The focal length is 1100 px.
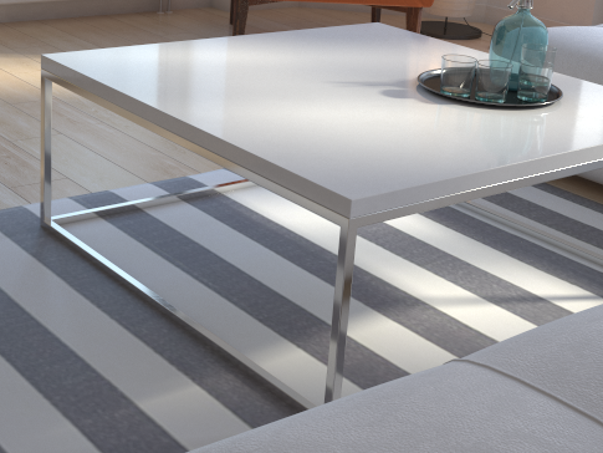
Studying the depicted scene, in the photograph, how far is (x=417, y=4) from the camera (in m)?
4.57

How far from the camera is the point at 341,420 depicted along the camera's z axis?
1.20 m

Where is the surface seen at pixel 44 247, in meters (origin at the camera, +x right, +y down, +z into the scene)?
(-0.61, 0.05, 2.59)

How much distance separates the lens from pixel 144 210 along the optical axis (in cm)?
285

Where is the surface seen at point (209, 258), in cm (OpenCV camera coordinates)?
(-22, 7, 260)

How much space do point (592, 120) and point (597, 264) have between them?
52 centimetres

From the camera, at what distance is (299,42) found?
2872mm

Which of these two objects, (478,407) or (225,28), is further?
(225,28)

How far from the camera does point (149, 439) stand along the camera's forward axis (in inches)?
74.1

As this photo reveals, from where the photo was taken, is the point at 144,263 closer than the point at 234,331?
No

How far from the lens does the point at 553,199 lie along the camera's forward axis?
3.19m

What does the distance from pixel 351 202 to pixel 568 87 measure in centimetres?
104

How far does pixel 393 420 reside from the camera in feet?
3.95

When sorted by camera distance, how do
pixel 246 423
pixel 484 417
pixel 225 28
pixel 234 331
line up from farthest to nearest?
pixel 225 28, pixel 234 331, pixel 246 423, pixel 484 417

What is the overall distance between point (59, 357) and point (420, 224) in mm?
1147

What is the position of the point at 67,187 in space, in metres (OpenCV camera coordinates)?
(-0.64, -0.11, 3.01)

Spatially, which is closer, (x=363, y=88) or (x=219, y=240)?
(x=363, y=88)

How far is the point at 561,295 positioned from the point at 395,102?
60 cm

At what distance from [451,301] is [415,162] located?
582 millimetres

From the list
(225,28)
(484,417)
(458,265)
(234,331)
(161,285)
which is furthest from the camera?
(225,28)

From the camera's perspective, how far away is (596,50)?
10.5 feet

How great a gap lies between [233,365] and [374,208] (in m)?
0.50

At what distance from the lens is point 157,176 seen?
315 cm
